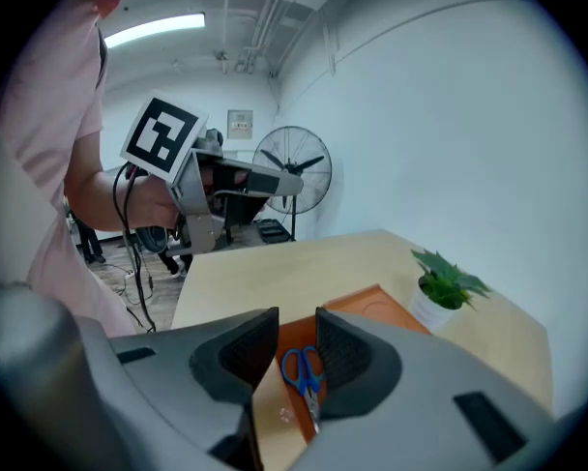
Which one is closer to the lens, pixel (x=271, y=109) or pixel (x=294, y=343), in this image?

pixel (x=294, y=343)

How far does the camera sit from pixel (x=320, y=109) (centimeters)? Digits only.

115.7

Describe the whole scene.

A gripper's dark fingers reach toward blue-handled scissors by an orange tray on a light wooden table, with a potted plant nearby. On the left, a person in a pink shirt holds another device with a black-and-white square marker. A large fan stands in the background of the white-walled room.

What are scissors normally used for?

Cutting things like paper.

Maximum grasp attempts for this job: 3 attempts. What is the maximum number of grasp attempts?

The maximum is 3 attempts.

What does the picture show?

A gripper is held over a table with an orange tray, blue-handled scissors and a potted plant.

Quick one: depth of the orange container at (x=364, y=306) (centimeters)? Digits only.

22.5

